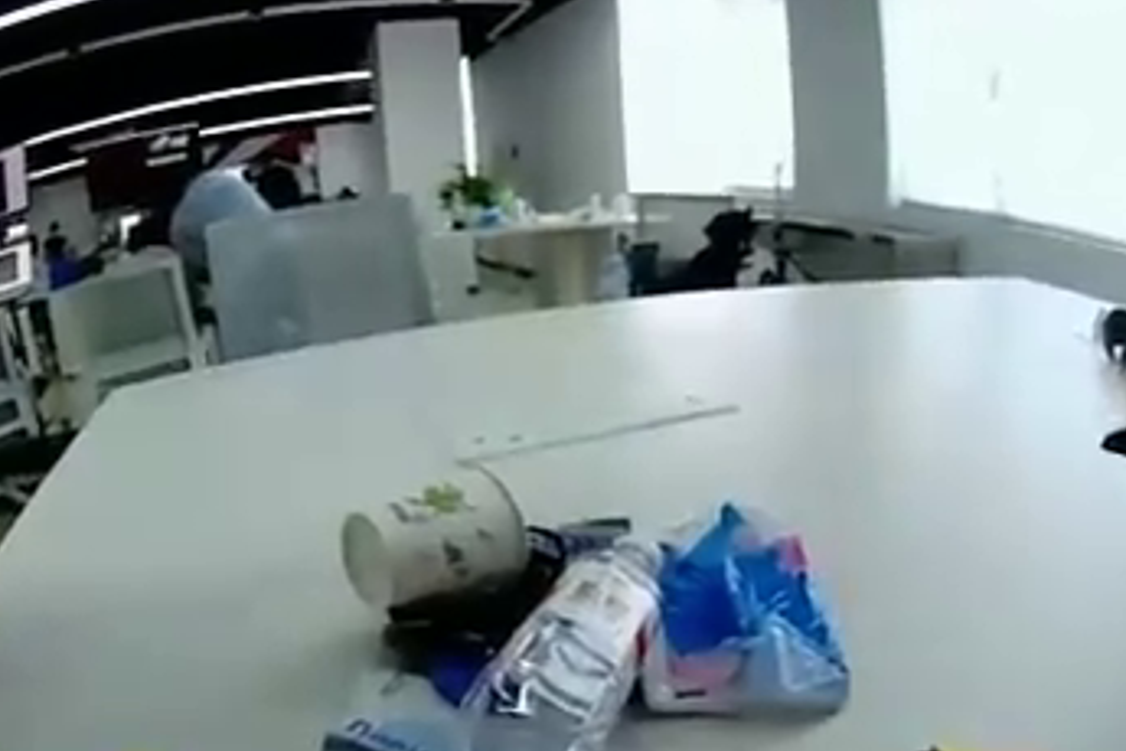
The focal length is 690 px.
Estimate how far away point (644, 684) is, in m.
0.313
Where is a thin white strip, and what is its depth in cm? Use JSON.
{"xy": [324, 112], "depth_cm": 545.0}
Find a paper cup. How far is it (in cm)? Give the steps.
Position in the image: (448, 537)
Endpoints: (342, 559), (520, 515)
Span in pixels = sqrt((520 - 342)**2 + (559 - 515)**2) = 183 px
True span ~ 9.7 cm
Distance from the camera = focal length * true span / span in pixels = 690 * 9.7 / 183 = 36.6 cm
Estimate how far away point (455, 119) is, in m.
5.347
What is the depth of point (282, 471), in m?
0.608
